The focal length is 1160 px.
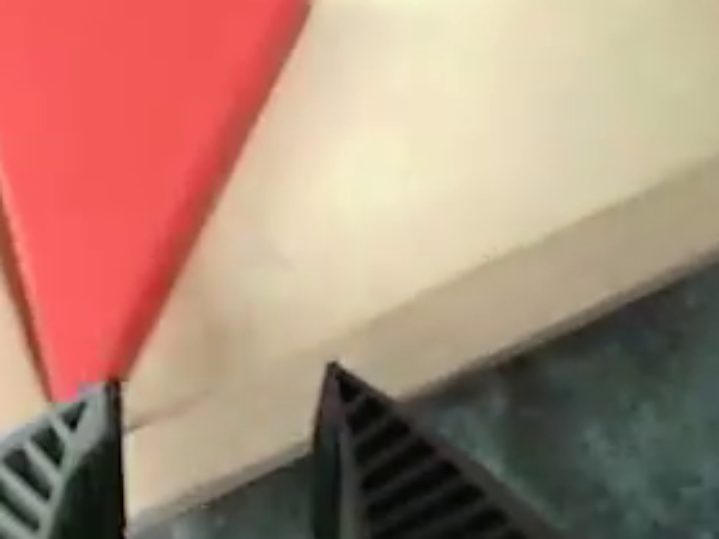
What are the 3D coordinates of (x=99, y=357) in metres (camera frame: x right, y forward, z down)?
(-0.032, 0.143, 0.011)

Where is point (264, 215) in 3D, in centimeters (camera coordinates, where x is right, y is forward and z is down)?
(-1.2, 14.8, -0.7)

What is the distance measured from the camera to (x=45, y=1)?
156 mm

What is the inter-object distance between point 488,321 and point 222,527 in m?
0.040

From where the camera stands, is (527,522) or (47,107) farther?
(47,107)

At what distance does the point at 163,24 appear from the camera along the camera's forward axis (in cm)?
15.2

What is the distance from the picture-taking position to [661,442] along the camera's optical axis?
0.134 m

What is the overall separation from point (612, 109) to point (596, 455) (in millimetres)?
41

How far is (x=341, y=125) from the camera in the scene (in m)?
0.149

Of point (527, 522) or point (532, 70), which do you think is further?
point (532, 70)

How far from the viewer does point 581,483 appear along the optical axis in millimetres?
135

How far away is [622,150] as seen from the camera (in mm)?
141

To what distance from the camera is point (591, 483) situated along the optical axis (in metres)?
0.135

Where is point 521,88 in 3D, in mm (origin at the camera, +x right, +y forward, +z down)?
(20, 146, -22)

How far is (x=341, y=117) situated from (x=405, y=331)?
0.029 m

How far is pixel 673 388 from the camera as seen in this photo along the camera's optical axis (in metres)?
0.136

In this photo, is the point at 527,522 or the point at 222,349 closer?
the point at 527,522

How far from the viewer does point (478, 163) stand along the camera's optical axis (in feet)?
0.474

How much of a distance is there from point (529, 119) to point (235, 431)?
0.171 ft
